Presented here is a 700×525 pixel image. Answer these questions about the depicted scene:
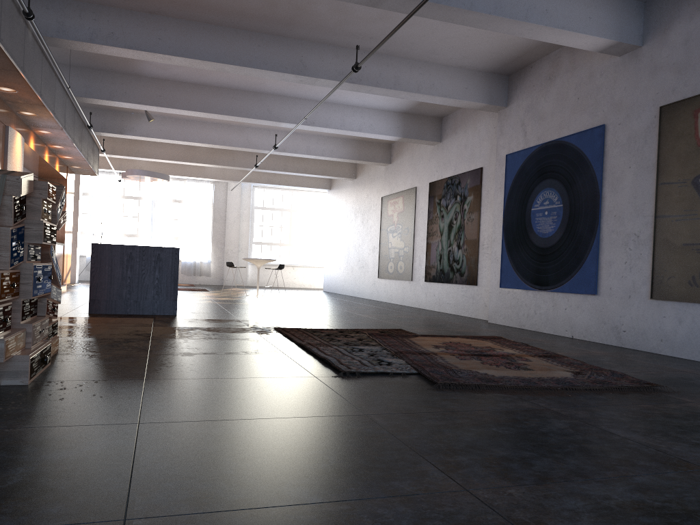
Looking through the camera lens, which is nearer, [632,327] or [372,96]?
[632,327]

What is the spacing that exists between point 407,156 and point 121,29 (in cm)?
759

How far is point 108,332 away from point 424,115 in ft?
26.6

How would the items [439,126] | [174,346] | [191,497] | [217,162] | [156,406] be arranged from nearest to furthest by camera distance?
[191,497], [156,406], [174,346], [439,126], [217,162]

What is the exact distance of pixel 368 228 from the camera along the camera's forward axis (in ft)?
54.6

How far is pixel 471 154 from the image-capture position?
11213 mm

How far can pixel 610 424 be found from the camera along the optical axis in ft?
10.4

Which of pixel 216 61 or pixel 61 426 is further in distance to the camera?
pixel 216 61

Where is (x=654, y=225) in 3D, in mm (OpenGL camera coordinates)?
(3054, 553, -6634)

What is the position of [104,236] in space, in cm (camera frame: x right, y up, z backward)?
(-932, 133, -2076)

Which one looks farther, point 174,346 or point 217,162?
point 217,162

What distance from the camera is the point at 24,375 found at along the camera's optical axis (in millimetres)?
3497

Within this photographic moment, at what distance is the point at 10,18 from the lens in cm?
598

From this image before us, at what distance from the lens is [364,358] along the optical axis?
5014 millimetres

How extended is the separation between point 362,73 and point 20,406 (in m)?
7.05

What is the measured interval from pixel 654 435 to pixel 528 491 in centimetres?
122

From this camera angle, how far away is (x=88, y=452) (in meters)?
2.32

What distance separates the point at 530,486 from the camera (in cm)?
217

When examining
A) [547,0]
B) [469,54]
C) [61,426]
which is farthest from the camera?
[469,54]

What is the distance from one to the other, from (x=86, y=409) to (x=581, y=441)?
239cm

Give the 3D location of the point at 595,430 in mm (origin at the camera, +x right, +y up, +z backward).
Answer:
(1105, -776, -3038)

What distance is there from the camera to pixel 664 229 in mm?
6516

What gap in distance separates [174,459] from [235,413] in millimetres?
744
